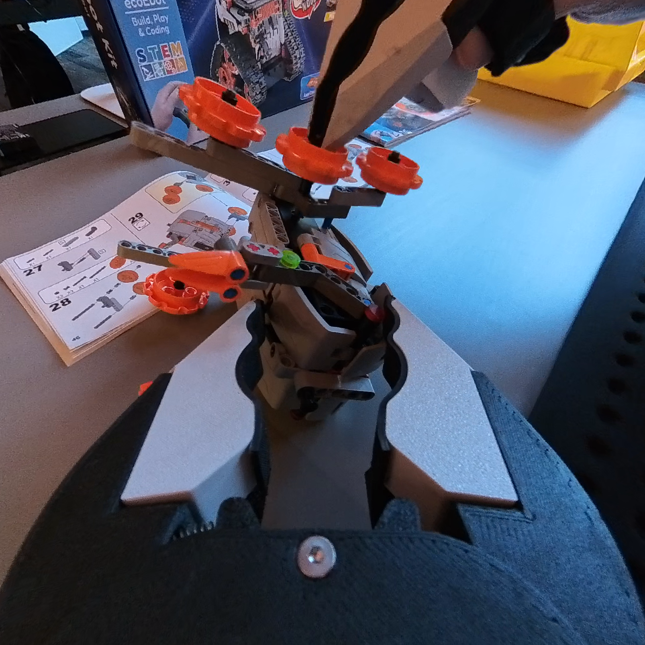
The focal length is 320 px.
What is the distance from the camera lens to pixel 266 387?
153 mm

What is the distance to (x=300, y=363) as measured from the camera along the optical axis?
132 millimetres

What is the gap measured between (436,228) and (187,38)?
0.305 meters

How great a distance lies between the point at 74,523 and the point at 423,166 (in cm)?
40.4

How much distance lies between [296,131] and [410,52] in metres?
0.059

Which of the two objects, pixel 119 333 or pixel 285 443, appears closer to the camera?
pixel 285 443

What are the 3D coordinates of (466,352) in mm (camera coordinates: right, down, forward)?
(93, 20, 207)

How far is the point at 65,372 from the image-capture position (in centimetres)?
19.4

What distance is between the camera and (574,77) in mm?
470

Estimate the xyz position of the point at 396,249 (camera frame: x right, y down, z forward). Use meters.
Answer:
(0.062, -0.061, 0.273)

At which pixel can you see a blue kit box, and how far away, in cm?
(174, 29), 31.4 cm

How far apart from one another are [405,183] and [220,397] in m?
0.148

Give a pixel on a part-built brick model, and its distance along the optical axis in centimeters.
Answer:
[316,337], 12.5 centimeters

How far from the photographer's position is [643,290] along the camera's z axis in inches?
8.53

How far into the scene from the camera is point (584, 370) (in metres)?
0.181

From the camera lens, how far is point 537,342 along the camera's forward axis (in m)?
0.213

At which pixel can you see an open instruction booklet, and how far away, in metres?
(78, 275), 0.244 metres

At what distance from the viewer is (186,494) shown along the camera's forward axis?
62mm

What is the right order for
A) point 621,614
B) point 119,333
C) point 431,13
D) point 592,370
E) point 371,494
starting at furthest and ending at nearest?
point 119,333 > point 592,370 > point 371,494 > point 431,13 > point 621,614

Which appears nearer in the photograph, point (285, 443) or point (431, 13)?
point (431, 13)
